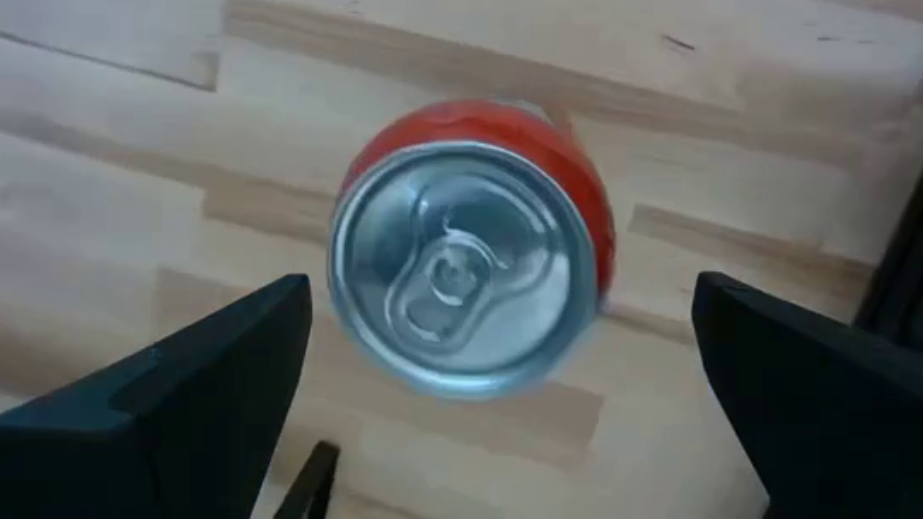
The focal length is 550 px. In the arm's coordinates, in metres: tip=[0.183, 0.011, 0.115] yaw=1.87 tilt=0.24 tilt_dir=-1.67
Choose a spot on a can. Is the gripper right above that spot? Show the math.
Can: pixel (471, 243)
Spot straight below the gripper: (508, 305)
Error right in the image ≈ -0.008 m
Error up in the image ≈ 0.013 m
Image right, in the arm's axes = (cos(yaw), sin(yaw)) = (cos(1.87), sin(1.87)) = (-0.295, 0.956)
Image up, in the arm's axes = (-sin(yaw), cos(yaw)) = (-0.956, -0.295)
Move = error right × image right + error up × image up = -0.008 × (-0.295, 0.956) + 0.013 × (-0.956, -0.295) = (-0.010, -0.011) m
Goal = tip + move = (0.183, 0.011) + (-0.010, -0.011) = (0.173, 0.000) m
Distance to move = √((-0.010)² + (-0.011)²) = 0.015 m
Lined up (within 0.02 m)? 0.015 < 0.02, so yes
